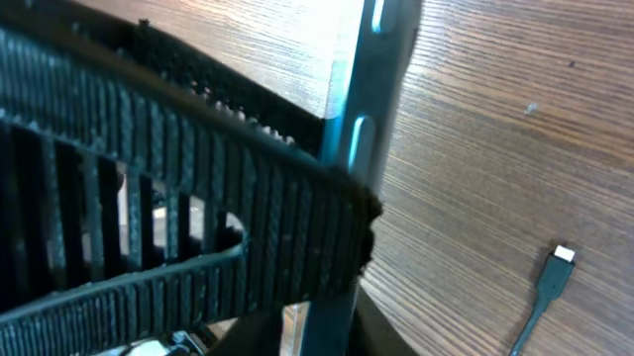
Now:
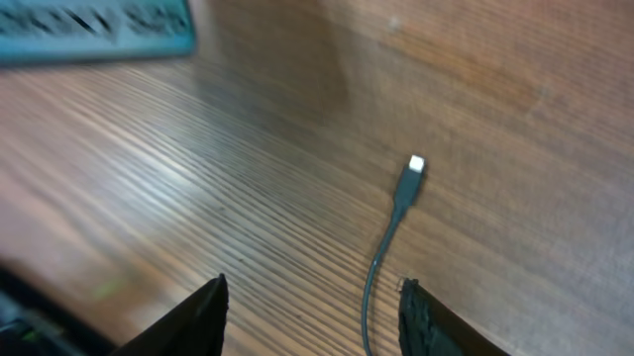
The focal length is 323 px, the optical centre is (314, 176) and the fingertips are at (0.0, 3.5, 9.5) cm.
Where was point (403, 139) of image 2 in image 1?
[545, 224]
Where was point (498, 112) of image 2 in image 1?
out of view
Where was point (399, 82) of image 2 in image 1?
[539, 163]
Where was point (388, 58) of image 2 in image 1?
[524, 140]
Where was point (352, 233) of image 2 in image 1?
[484, 315]
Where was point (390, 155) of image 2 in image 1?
[530, 239]
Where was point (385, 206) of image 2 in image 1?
[524, 292]
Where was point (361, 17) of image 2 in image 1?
[492, 100]
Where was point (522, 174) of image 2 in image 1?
out of view
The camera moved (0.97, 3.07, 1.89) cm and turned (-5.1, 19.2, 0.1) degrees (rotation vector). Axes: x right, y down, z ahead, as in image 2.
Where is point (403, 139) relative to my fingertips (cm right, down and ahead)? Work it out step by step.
Same point in image 1: (545, 224)
Lens distortion: small
Corrected for the turn = (545, 224) rotated by (5.1, -19.2, -0.1) degrees = (408, 189)
Parallax in y = 189 - 139 = 50 px
Pixels from centre = 189 - 176 = 13 px
Depth = (focal length * move down - pixels from centre * move ahead) / parallax = (323 * 3.07 - 13 * 1.89) / 50 = (991.61 - 24.57) / 50 = 967.04 / 50 = 19.3 cm
Right of the camera = (x - centre x) * depth / focal length = (403 - 314) * 19.3 / 323 = 5.3 cm
Down from the camera = (y - centre y) * depth / focal length = (139 - 176) * 19.3 / 323 = -2.2 cm
Offset = (right, down, depth) - fingertips = (5.3, -2.2, 19.3) - (0.0, 3.5, 9.5) = (5.3, -5.7, 9.8) cm
Between the fingers? no
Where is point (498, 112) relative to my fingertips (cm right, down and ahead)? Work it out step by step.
Same point in image 1: out of view, so can't triangulate
Depth: about 17.5 cm
Right of the camera: about 10.1 cm
Down from the camera: about -3.6 cm
Offset = (right, down, depth) - fingertips = (10.1, -3.6, 17.5) - (0.0, 3.5, 9.5) = (10.1, -7.1, 8.0) cm
Between the fingers? no
